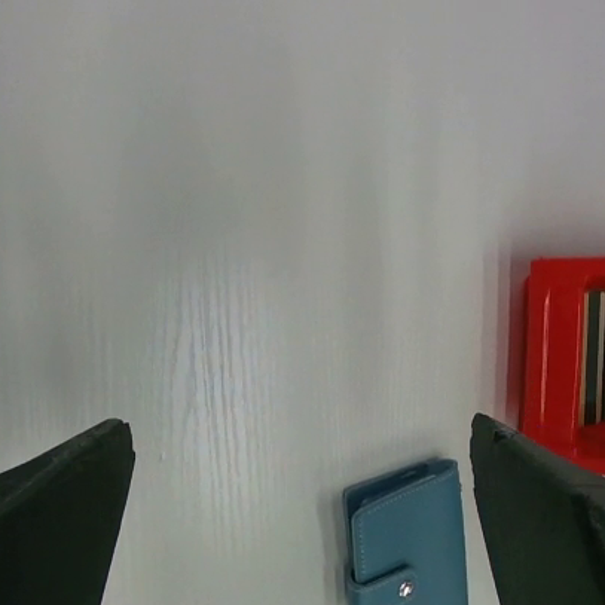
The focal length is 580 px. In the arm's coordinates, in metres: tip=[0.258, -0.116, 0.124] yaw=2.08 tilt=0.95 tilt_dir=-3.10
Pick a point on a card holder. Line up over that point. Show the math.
Card holder: at (408, 580)
Where the gripper would land: (161, 391)
Offset right in the image ≈ 0.125 m
Offset up in the image ≈ -0.106 m
Image right, in the arm's axes = (cos(yaw), sin(yaw)) = (cos(2.08), sin(2.08)) = (-0.487, 0.873)
Image up, in the arm's axes = (-sin(yaw), cos(yaw)) = (-0.873, -0.487)
Move = offset right × image right + offset up × image up = 0.125 × (-0.487, 0.873) + (-0.106) × (-0.873, -0.487) = (0.032, 0.161) m
Goal = tip + move = (0.258, -0.116) + (0.032, 0.161) = (0.290, 0.045) m
Distance to move = √(0.032² + 0.161²) = 0.164 m
Lined up before moving (within 0.02 m)? 0.164 ≥ 0.02, so no
